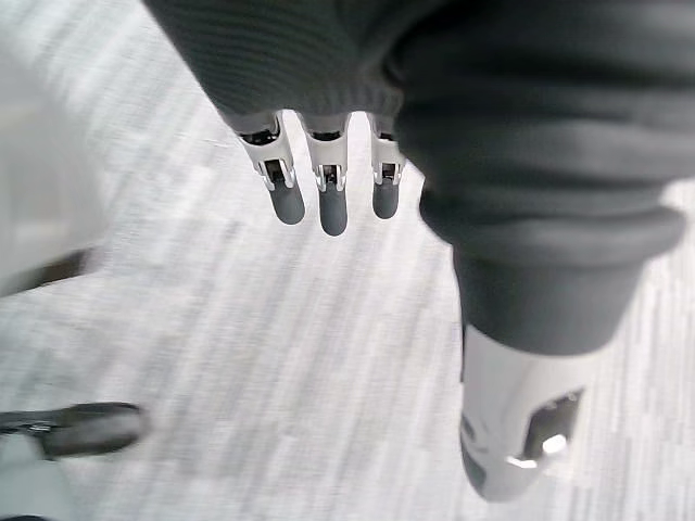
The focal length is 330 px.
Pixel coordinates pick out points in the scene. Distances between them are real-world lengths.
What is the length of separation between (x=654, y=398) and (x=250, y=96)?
1.593 metres

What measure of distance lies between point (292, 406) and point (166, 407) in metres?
0.185

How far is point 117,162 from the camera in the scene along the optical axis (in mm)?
483

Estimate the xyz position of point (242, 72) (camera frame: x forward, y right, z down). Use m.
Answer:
(0.071, -0.024, -0.043)

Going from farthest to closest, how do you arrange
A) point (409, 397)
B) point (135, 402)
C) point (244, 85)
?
point (409, 397) → point (135, 402) → point (244, 85)

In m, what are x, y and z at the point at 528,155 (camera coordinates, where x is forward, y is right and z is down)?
(0.045, 0.024, -0.016)

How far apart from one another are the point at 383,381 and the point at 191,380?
333 mm

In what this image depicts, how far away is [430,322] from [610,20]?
687mm

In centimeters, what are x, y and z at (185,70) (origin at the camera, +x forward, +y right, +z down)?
(54.0, -28.1, -33.0)

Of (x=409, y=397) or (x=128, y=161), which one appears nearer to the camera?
(x=128, y=161)

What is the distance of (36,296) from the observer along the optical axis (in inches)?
16.96

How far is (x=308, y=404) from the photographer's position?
559 mm

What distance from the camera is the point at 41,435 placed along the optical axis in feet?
1.348

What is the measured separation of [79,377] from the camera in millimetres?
443

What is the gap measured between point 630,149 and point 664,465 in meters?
1.669

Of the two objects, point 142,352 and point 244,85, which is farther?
point 142,352

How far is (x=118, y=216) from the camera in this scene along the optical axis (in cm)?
47.7

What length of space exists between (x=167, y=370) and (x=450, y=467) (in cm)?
57.3

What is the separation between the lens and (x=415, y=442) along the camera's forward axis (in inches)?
25.45

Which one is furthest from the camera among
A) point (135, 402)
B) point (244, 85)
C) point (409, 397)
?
point (409, 397)

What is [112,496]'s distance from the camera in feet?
1.439

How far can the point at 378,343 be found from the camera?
63.2cm

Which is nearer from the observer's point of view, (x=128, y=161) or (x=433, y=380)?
(x=128, y=161)
